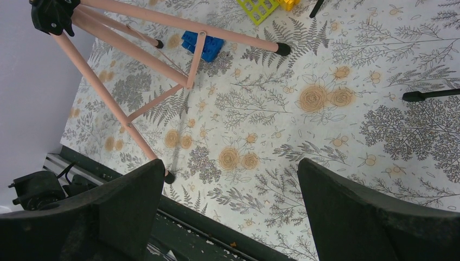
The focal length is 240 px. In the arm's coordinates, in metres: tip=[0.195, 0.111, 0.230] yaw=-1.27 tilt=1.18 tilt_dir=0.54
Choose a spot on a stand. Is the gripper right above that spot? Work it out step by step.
Stand: pixel (55, 13)
Where the gripper would land: (311, 178)
Gap right in the picture: about -0.187 m
Gap up in the picture: about 0.162 m
Picture right, in the arm's axes = (cos(yaw), sin(yaw)) = (cos(-1.27), sin(-1.27)) = (0.296, -0.955)
Picture up, in the arm's axes = (-sin(yaw), cos(yaw)) = (0.955, 0.296)
Move = gap right * picture right + gap up * picture up = -0.187 * (0.296, -0.955) + 0.162 * (0.955, 0.296) = (0.099, 0.227) m
Goal = tip + move = (0.195, 0.111) + (0.099, 0.227) = (0.294, 0.338) m
Length of the move = sqrt(0.099^2 + 0.227^2) = 0.248 m
Lined up (within 0.02 m)? 0.248 >= 0.02, so no
